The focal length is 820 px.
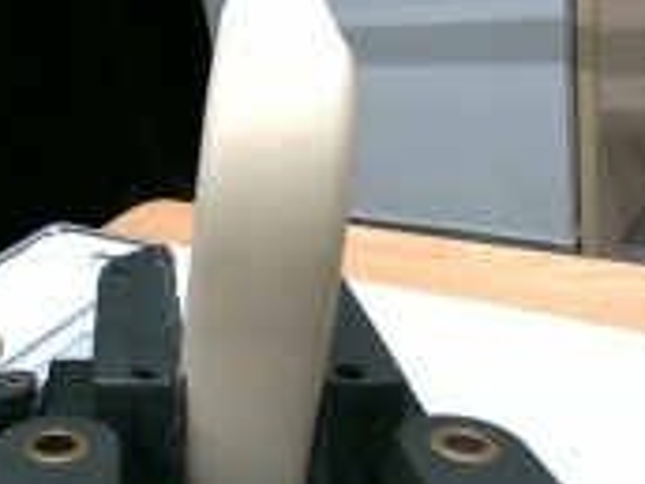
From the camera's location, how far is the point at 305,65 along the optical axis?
7.1 cm

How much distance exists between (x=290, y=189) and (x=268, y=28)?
0.015 m

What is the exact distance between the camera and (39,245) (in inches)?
24.01

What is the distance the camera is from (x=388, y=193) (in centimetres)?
172.8

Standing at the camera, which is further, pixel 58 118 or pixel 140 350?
pixel 58 118

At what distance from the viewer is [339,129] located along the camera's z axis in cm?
7.1

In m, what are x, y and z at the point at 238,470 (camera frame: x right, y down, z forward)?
(-0.008, 0.023, 0.080)

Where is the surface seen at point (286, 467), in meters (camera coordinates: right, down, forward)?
(-0.004, 0.022, 0.080)

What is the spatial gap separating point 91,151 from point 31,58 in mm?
229

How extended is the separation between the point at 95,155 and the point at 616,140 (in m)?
0.969

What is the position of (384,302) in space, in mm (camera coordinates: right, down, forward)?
(32, 34, 472)

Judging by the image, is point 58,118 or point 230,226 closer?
point 230,226

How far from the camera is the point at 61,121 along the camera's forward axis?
1.552 metres

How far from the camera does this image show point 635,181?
1.739 metres

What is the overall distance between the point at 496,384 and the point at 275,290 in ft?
1.098

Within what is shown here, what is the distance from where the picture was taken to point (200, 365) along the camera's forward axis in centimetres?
7.6

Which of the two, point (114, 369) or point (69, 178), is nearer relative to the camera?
point (114, 369)

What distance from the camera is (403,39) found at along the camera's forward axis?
1560mm

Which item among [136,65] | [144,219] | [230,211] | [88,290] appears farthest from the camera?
[136,65]

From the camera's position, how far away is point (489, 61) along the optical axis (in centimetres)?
149.9

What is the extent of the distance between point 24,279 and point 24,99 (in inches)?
40.18

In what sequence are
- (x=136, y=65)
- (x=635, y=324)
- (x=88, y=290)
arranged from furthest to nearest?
(x=136, y=65)
(x=88, y=290)
(x=635, y=324)

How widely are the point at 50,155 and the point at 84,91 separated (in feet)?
0.462
